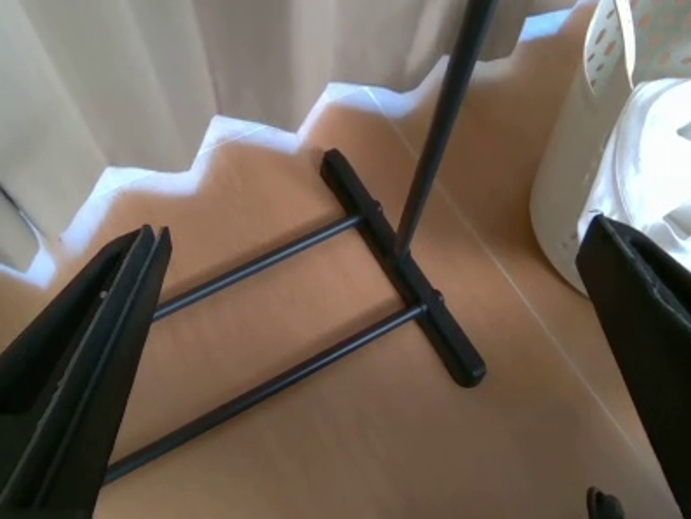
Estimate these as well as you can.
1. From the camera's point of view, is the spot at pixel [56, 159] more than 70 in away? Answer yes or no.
no
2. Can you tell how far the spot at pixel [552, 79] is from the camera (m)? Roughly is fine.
1.07 m
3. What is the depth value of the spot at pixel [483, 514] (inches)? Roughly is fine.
28 in
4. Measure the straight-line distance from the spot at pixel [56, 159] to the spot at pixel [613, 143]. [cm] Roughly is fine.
66 cm
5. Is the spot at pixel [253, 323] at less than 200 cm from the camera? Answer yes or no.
yes
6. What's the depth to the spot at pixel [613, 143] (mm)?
554 mm
